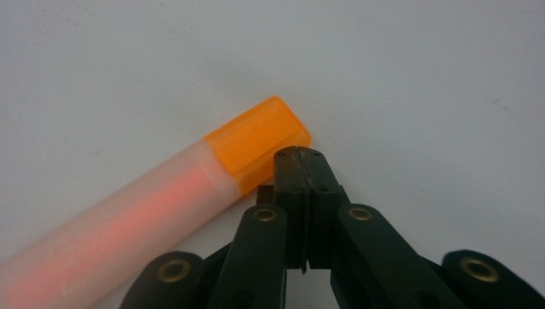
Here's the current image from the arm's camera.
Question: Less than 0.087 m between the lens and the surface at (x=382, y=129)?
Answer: no

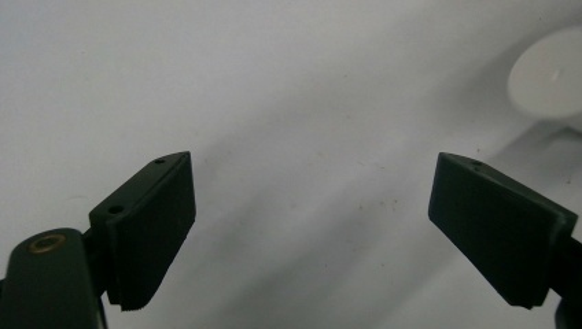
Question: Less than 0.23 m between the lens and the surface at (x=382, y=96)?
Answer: yes

